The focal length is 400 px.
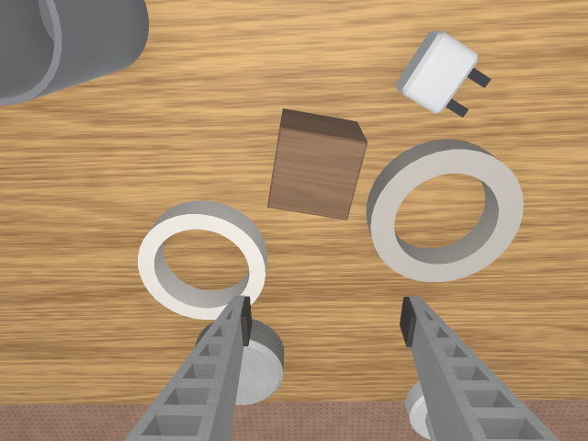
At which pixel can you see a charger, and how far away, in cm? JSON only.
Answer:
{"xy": [439, 73], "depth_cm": 24.7}

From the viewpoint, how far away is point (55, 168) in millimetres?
307

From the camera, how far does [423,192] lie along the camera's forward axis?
0.312 meters

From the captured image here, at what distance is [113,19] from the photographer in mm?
210

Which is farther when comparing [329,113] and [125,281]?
[125,281]

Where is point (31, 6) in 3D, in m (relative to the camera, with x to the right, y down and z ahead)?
(-0.161, -0.131, 0.246)

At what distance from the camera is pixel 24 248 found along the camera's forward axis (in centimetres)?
34.1

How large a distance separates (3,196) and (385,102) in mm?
305

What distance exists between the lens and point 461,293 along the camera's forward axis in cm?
35.7

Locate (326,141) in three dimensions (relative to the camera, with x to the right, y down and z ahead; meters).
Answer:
(0.020, -0.048, 0.240)

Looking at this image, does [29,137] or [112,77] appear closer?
[112,77]

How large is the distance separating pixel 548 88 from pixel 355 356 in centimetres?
27.9

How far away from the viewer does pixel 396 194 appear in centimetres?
28.7

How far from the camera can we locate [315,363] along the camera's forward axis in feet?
1.310

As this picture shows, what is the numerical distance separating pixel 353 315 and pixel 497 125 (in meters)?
0.199

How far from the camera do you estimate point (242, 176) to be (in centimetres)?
30.8

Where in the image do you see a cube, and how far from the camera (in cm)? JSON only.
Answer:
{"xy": [316, 164], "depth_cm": 24.7}

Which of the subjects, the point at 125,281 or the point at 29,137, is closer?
the point at 29,137

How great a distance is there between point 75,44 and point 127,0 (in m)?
0.069
